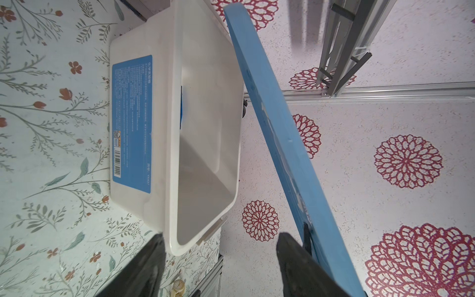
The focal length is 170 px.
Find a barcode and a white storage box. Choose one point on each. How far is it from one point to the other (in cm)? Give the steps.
Barcode: pixel (116, 149), depth ≈ 27.6 cm
White storage box: pixel (175, 166), depth ≈ 20.5 cm
Offset in the image plane ≈ 12.0 cm
Depth offset = 27.6 - 20.5 = 7.1 cm
Distance = sqrt(offset in the image plane^2 + depth offset^2) = sqrt(12.0^2 + 7.1^2) = 13.9 cm
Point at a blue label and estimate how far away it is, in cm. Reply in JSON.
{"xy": [131, 81], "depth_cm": 24.7}
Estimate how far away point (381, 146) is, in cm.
60.4
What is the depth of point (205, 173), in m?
0.43
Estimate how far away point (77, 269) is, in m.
0.27
